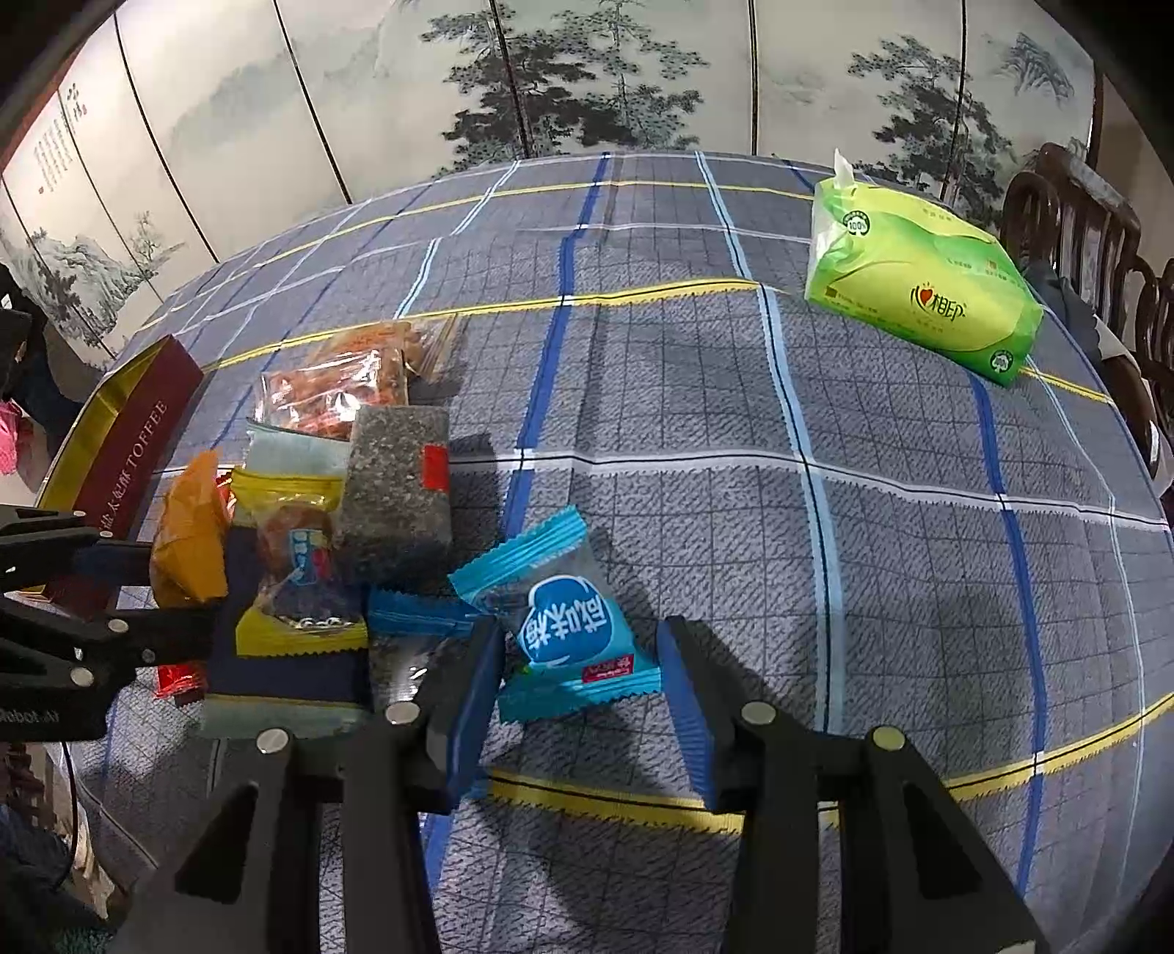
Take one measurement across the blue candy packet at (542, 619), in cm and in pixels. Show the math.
Physical size ≈ 5.1 cm
Endpoints: (503, 543), (586, 705)
Size in the image = √((586 − 503)² + (705 − 543)²) = 182 px
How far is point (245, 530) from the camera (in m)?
0.12
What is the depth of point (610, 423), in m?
0.17
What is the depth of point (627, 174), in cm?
34.4
